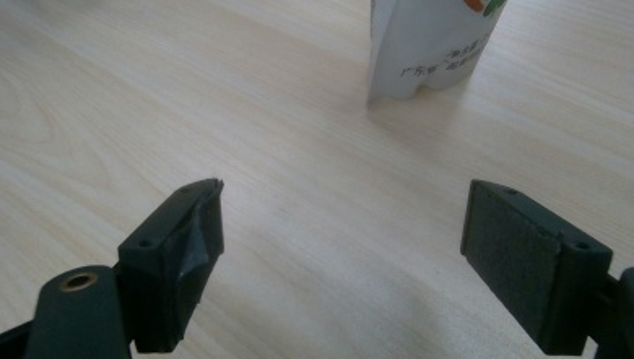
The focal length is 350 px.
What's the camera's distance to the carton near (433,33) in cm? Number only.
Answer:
14.2
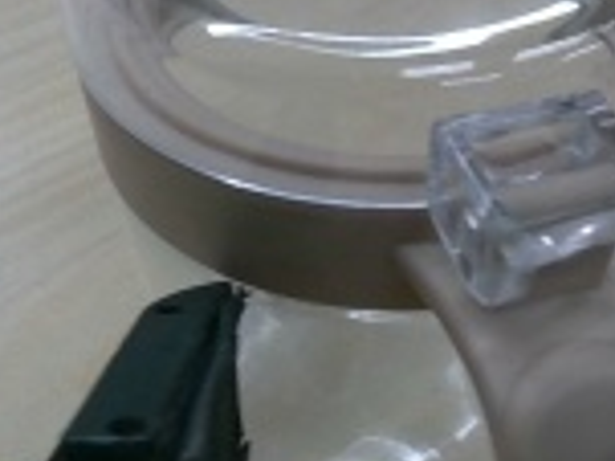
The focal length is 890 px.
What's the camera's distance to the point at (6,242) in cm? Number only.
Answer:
22.0
